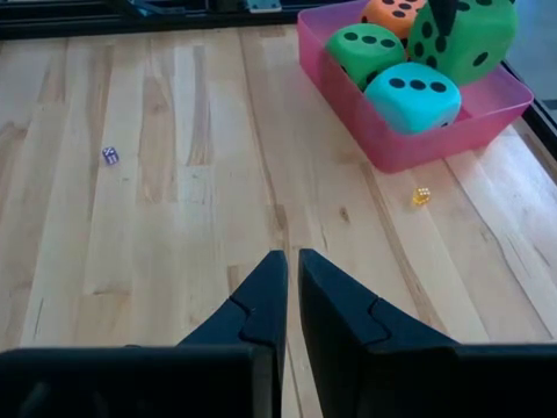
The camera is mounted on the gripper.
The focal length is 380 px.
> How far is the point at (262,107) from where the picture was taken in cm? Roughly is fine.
49 centimetres
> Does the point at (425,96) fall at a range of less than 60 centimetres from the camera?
Yes
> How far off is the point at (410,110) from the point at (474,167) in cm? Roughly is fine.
13 centimetres
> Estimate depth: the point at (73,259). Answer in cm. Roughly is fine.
35 centimetres
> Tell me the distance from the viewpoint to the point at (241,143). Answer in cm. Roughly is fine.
45 centimetres
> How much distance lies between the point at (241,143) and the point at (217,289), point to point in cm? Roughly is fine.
18 centimetres
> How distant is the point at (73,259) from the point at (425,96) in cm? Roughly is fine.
38 centimetres
